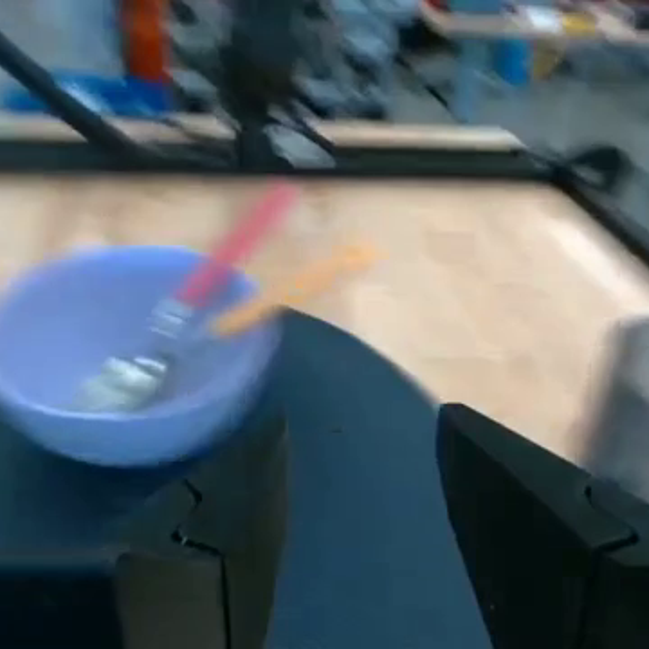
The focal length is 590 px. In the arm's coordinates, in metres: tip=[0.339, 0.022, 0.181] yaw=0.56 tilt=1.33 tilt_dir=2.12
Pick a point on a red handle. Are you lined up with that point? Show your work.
Red handle: at (269, 213)
Where the gripper would land if lowered vertically: below the picture
Offset right in the picture ≈ -0.030 m
Offset up in the picture ≈ 0.257 m
Picture right, in the arm's axes = (cos(yaw), sin(yaw)) = (cos(0.56), sin(0.56)) = (0.847, 0.531)
Picture up, in the arm's axes = (-sin(yaw), cos(yaw)) = (-0.531, 0.847)
Move = offset right * picture right + offset up * picture up = -0.030 * (0.847, 0.531) + 0.257 * (-0.531, 0.847) = (-0.162, 0.202) m
New position = tip + move = (0.339, 0.022) + (-0.162, 0.202) = (0.177, 0.224) m
Distance to move = sqrt((-0.162)^2 + 0.202^2) = 0.259 m
Lined up (within 0.02 m)? 0.259 >= 0.02, so no
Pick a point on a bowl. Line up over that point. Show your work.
Bowl: at (63, 321)
Where the gripper would land if lowered vertically: below the picture
Offset right in the picture ≈ -0.148 m
Offset up in the picture ≈ 0.206 m
Picture right, in the arm's axes = (cos(yaw), sin(yaw)) = (cos(0.56), sin(0.56)) = (0.847, 0.531)
Picture up, in the arm's axes = (-sin(yaw), cos(yaw)) = (-0.531, 0.847)
Move = offset right * picture right + offset up * picture up = -0.148 * (0.847, 0.531) + 0.206 * (-0.531, 0.847) = (-0.235, 0.096) m
New position = tip + move = (0.339, 0.022) + (-0.235, 0.096) = (0.104, 0.118) m
Distance to move = sqrt((-0.235)^2 + 0.096^2) = 0.254 m
Lined up already (within 0.02 m)? 0.254 >= 0.02, so no
